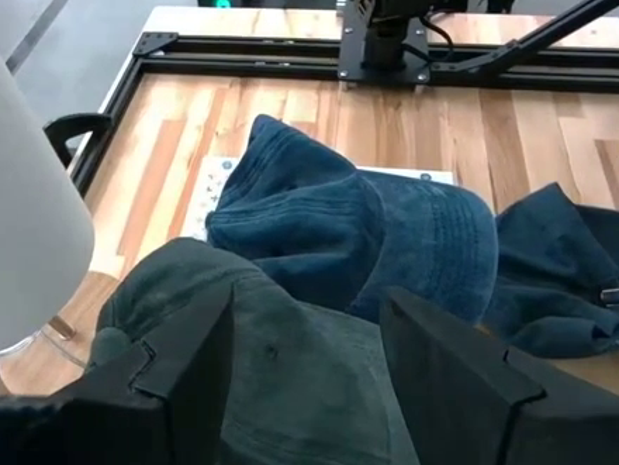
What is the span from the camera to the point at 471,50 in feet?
2.231

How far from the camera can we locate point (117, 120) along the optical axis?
0.623m

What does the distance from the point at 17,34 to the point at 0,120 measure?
2675mm

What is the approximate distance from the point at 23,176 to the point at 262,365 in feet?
0.533

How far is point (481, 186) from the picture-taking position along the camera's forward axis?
22.22 inches

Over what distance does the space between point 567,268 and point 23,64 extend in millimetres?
2508

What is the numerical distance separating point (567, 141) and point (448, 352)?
62.5 cm

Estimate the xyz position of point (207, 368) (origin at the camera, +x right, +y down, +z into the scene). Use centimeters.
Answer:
(-1.8, 2.4, 7.8)

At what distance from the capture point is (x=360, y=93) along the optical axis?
0.662 meters

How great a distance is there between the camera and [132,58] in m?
0.690

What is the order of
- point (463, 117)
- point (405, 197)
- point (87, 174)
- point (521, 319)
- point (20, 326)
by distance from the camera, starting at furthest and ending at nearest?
point (463, 117) → point (87, 174) → point (521, 319) → point (405, 197) → point (20, 326)

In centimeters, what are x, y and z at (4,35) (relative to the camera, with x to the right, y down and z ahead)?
(-161.8, -104.5, 226.8)

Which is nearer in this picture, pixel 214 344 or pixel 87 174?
pixel 214 344

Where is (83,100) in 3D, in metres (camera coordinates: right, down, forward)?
(-1.017, -0.592, 1.961)

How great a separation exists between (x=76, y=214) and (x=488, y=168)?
479 mm

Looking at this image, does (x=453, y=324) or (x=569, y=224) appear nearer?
(x=453, y=324)

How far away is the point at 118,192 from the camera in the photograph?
561 millimetres

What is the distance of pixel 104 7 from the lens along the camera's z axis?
2.388 meters

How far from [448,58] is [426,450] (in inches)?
26.74

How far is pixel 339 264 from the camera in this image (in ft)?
0.946

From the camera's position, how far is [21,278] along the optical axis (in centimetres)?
24.7

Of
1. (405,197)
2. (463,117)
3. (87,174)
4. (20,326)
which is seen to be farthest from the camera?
(463,117)

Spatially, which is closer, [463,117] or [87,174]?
[87,174]
